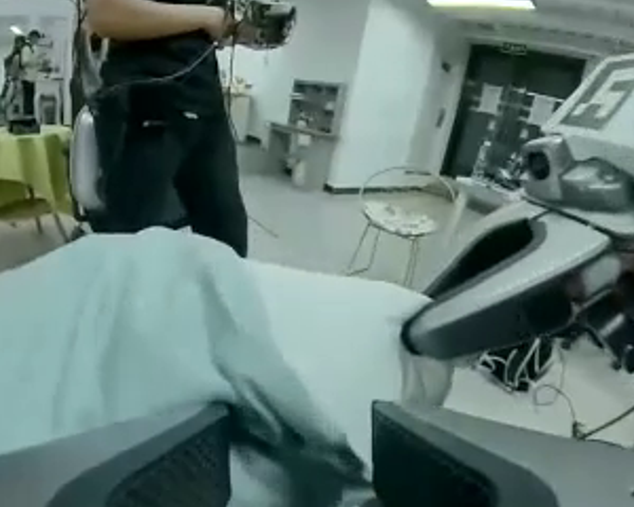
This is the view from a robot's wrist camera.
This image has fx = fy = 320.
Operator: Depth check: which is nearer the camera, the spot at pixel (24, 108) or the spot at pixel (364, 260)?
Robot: the spot at pixel (364, 260)
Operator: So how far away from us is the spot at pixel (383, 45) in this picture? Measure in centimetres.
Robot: 337 centimeters
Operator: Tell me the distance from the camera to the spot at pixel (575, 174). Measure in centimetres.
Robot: 13 centimeters
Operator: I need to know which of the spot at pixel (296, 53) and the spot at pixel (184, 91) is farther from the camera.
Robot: the spot at pixel (296, 53)
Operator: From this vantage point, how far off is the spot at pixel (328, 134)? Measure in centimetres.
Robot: 361 centimeters
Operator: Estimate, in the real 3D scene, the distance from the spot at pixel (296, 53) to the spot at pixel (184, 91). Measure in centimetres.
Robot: 377 centimeters
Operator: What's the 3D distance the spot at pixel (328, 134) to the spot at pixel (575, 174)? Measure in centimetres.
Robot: 374 centimeters
